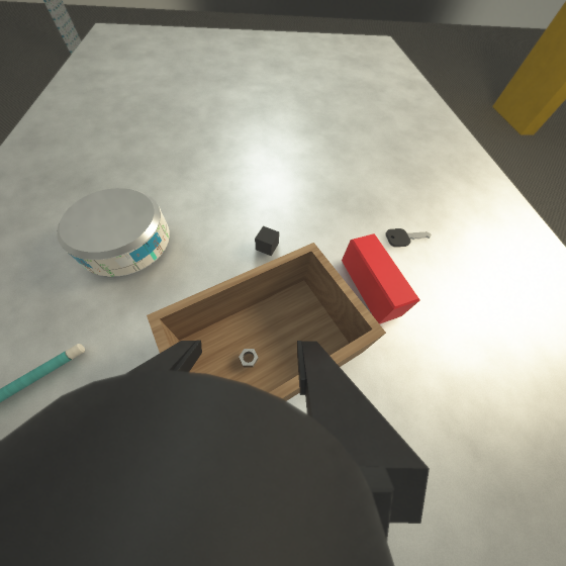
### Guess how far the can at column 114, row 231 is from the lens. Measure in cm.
21.7

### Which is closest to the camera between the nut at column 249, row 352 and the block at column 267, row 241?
nut

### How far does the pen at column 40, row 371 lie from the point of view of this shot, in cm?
18.4

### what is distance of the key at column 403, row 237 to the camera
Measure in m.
0.277

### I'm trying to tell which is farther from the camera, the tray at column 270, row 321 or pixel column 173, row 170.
pixel column 173, row 170

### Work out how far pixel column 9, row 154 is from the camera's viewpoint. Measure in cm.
31.3

